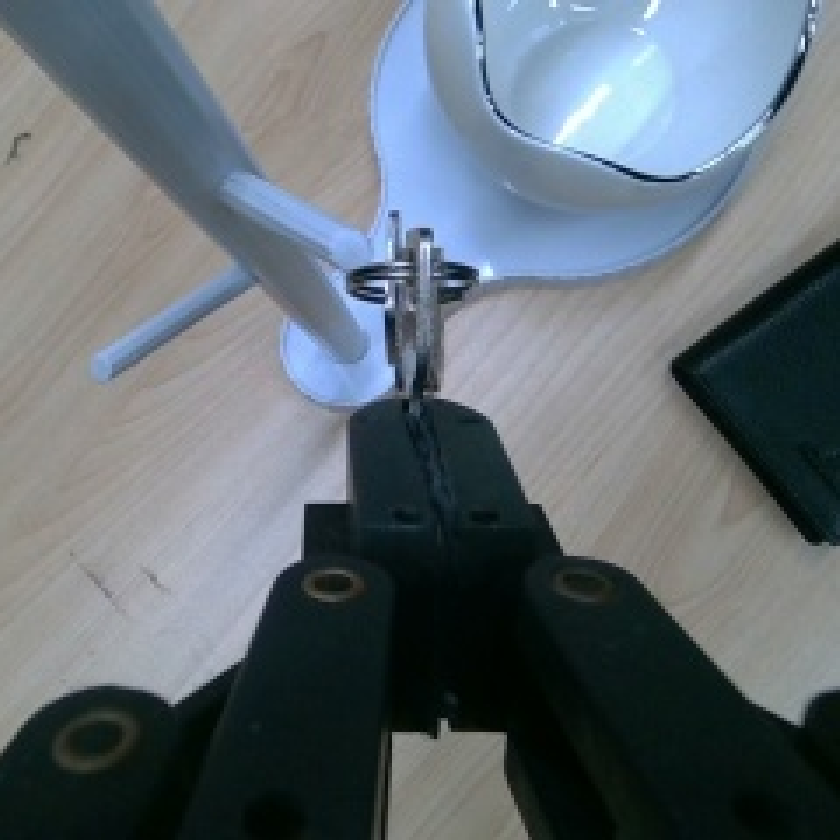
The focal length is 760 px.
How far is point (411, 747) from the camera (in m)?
0.321
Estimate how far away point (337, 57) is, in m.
0.362
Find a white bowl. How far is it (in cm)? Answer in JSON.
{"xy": [607, 96], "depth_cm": 32.3}
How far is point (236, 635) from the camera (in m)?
0.338
